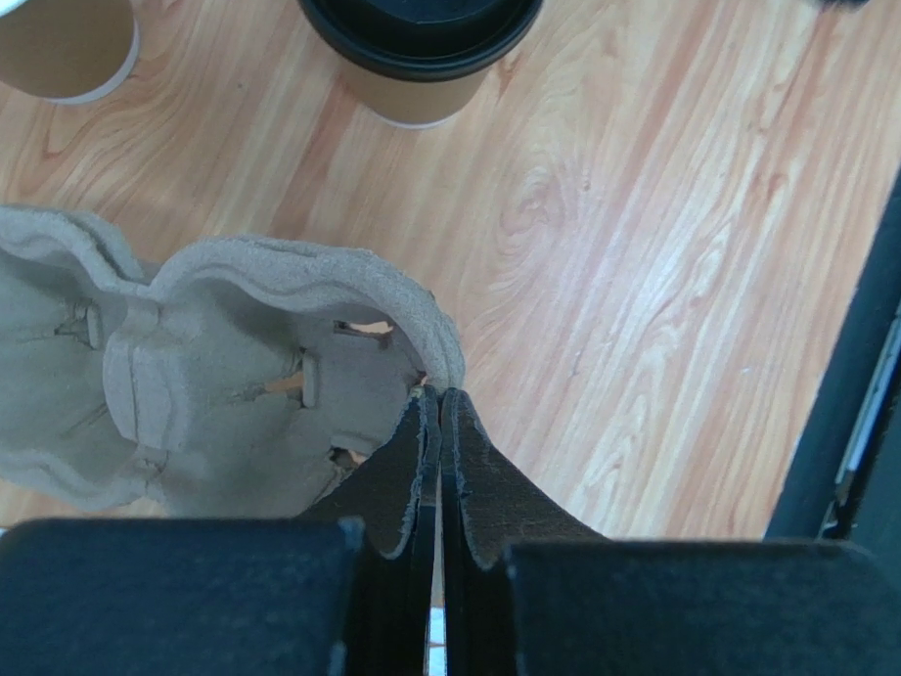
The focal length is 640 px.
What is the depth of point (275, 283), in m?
0.159
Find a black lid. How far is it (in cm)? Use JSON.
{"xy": [425, 26], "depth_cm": 19.4}
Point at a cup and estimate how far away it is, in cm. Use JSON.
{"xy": [38, 26], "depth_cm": 21.4}
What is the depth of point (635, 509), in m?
0.298
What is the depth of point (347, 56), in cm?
20.8
